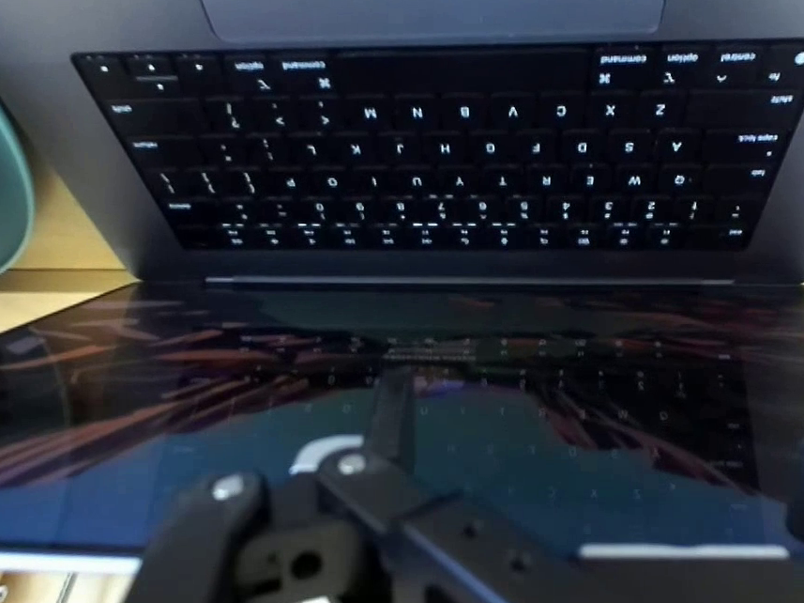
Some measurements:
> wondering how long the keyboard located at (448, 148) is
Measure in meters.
Judging from the image, the keyboard located at (448, 148) is about 0.276 metres long.
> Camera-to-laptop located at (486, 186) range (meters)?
Along the camera's viewing axis, the laptop located at (486, 186) is 0.303 metres out.
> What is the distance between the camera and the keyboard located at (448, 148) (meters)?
In camera coordinates, the keyboard located at (448, 148) has a depth of 0.287 metres.
